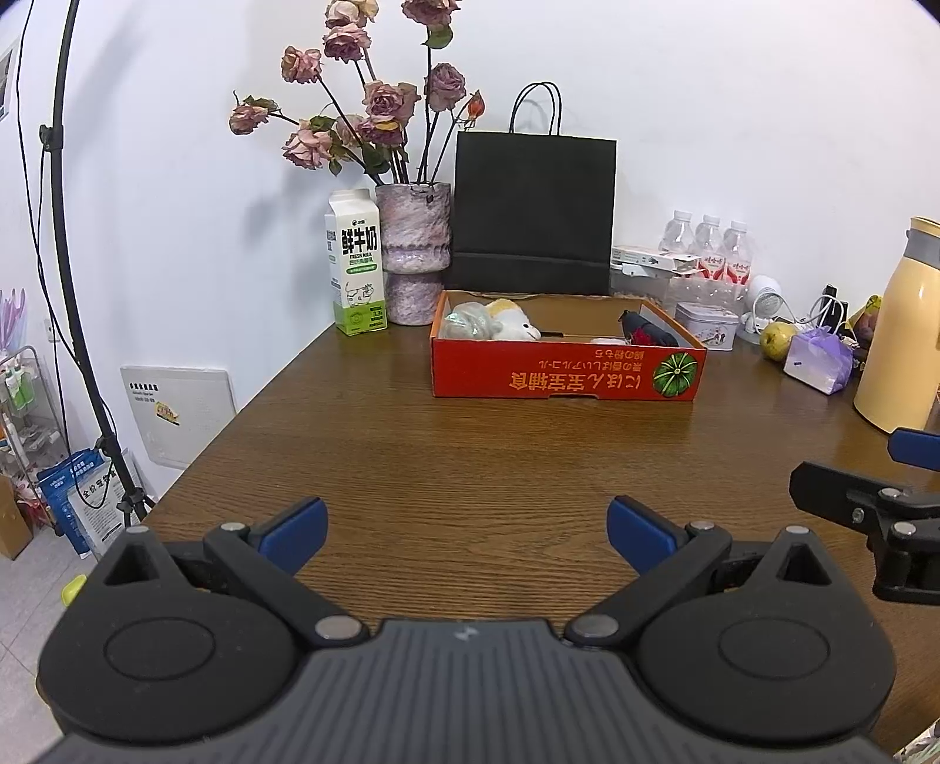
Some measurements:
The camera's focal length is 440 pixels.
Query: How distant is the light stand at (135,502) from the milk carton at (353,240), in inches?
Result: 26.6 inches.
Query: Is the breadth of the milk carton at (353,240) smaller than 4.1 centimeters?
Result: No.
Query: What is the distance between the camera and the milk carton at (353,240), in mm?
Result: 638 millimeters.
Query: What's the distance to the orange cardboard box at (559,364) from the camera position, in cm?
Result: 48.0 centimeters.
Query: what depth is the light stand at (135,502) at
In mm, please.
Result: 676 millimeters.
